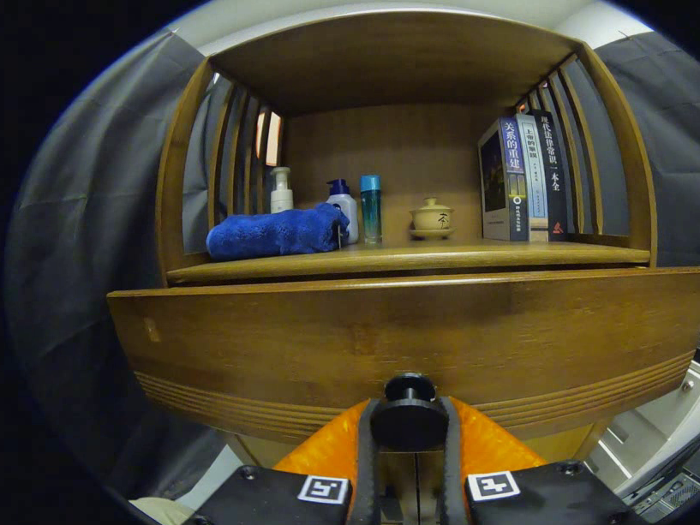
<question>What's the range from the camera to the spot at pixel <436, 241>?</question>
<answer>422 mm.</answer>
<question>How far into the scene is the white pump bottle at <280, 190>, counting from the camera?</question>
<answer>494 mm.</answer>
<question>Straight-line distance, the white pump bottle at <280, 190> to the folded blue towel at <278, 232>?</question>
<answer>231 mm.</answer>
